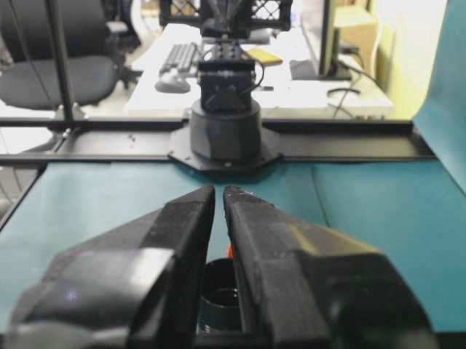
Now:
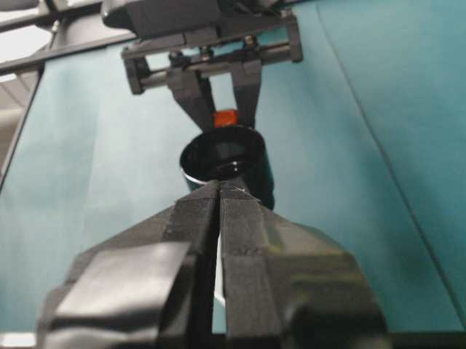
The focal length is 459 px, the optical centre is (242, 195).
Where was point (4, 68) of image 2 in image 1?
[4, 160]
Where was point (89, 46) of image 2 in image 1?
[95, 158]
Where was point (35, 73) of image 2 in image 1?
[34, 171]
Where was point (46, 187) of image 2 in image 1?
[17, 286]
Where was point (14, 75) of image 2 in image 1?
[11, 168]
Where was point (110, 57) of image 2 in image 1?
[113, 172]
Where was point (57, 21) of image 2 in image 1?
[69, 129]
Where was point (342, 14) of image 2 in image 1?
[336, 180]
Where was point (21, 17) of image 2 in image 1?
[33, 117]
